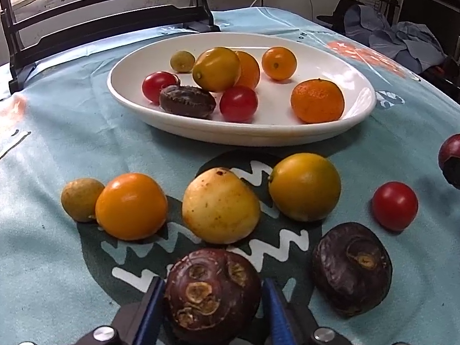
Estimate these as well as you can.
If the image were rotated 180 degrees in its own plane, which side of the wrinkled dark fruit at <352, 268> would the orange at <133, 206> be on, left or right?
1: left
2: right
Answer: 2
Numbering them 1 and 2 from the right in this photo, which gets number 1, the orange at <133, 206> or the wrinkled dark fruit at <352, 268>?
1: the orange
2: the wrinkled dark fruit
Answer: 2
If someone viewed this photo upside down, would the wrinkled dark fruit at <352, 268> look higher than the orange at <133, 206> to them?
1: no
2: yes
Answer: 2
